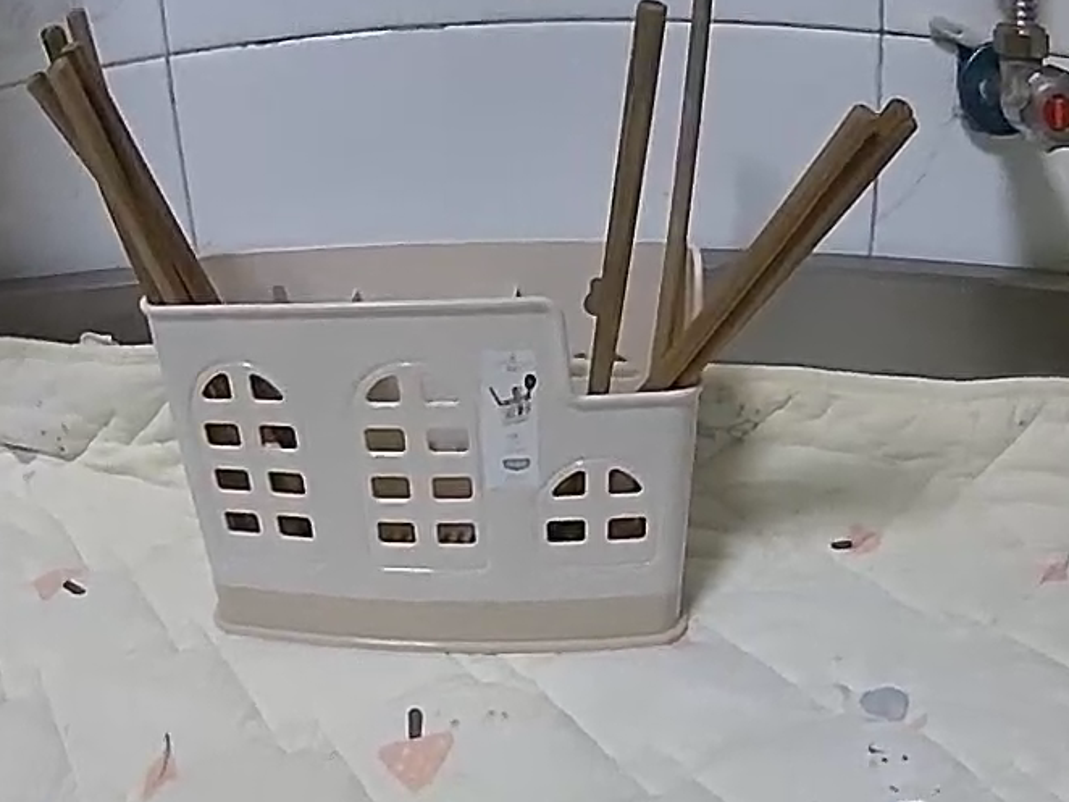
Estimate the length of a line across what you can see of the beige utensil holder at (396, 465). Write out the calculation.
Real size: about 18.5 cm
Opposite edges: (183, 452), (694, 444)
Size in the image = sqrt((694 - 183)^2 + (452 - 444)^2) = 511 px
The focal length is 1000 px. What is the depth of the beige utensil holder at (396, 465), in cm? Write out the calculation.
Depth = focal length * real size / size in the image = 1000 * 18.5 / 511 = 36.2 cm
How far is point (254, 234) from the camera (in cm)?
46.7
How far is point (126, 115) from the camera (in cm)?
43.9
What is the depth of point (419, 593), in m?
0.374
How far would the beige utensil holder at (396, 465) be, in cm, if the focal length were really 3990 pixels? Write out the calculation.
Depth = focal length * real size / size in the image = 3990 * 18.5 / 511 = 144.5 cm
